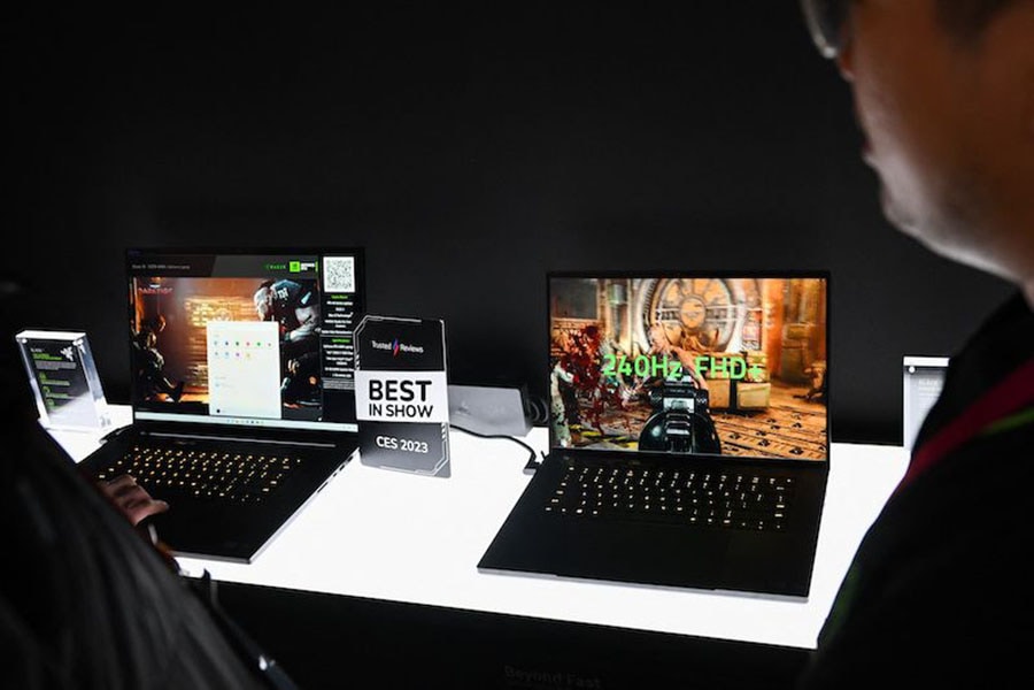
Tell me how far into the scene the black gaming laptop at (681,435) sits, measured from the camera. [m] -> The camera is 2.08 meters from the black gaming laptop at (681,435).
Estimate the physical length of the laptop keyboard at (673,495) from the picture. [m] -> 0.28 meters end to end.
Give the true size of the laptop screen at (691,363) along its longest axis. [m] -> I make the laptop screen at (691,363) about 0.34 meters.
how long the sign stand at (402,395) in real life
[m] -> Around 0.20 meters long.
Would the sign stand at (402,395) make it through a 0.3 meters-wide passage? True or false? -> True
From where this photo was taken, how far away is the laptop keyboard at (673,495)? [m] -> I'd estimate 1.98 meters.
